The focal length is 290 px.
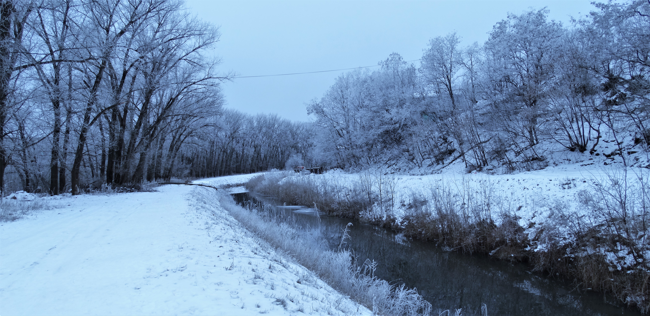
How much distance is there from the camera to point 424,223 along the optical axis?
38.3ft

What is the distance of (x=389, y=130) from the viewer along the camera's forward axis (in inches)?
1257

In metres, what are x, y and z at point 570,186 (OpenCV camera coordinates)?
(7.42, 0.87, 8.93)

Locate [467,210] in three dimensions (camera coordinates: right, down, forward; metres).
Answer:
(5.05, 1.85, 10.45)

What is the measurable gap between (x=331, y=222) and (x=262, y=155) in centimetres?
6327

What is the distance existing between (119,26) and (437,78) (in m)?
25.4

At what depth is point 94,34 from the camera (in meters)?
11.9

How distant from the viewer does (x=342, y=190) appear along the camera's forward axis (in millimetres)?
18109

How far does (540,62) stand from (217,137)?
3539 centimetres

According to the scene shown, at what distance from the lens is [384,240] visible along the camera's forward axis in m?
11.8

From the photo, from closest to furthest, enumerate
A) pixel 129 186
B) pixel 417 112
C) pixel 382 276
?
pixel 382 276
pixel 129 186
pixel 417 112

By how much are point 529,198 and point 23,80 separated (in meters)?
19.0

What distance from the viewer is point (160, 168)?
109 feet

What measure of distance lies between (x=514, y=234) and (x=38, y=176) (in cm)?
2961

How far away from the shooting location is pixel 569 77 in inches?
575

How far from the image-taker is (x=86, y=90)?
45.7ft

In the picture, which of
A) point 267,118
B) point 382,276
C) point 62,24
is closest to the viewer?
point 382,276

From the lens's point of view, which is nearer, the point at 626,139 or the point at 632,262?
the point at 632,262

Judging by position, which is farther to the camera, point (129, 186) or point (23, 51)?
point (129, 186)

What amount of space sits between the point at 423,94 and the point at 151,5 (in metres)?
24.0

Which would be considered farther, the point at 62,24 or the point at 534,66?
the point at 534,66

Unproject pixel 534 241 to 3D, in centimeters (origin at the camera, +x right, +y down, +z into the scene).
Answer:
(590, 235, 829)

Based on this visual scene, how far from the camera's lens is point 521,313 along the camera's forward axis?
20.6 feet
